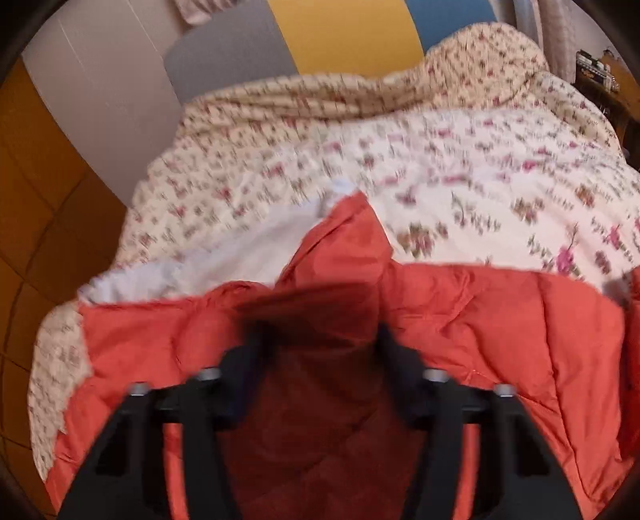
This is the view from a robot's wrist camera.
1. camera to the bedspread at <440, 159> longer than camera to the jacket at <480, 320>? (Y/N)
Y
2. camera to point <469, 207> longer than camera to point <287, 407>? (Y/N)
Y
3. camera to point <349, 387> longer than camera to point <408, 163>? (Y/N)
N
